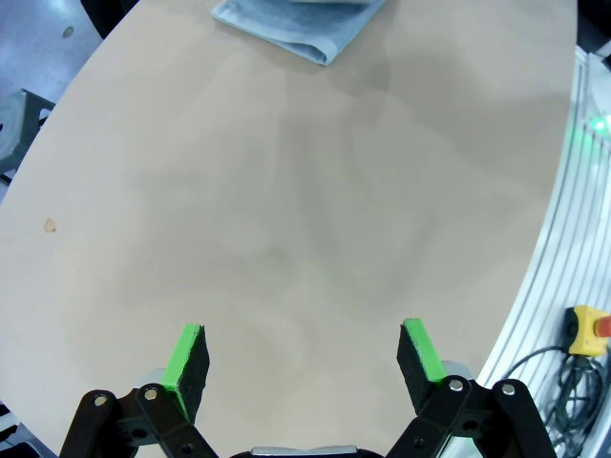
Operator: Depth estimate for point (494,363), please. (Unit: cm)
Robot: 45.2 cm
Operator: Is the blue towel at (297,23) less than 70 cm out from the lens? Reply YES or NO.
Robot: YES
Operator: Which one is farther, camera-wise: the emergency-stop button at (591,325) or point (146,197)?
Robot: The emergency-stop button at (591,325)
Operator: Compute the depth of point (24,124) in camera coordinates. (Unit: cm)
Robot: 80.6 cm
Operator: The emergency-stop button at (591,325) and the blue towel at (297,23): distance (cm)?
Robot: 61.3 cm
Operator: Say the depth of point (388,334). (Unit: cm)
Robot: 32.0 cm
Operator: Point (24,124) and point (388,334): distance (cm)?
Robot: 117.8 cm
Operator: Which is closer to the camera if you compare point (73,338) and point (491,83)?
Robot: Point (73,338)
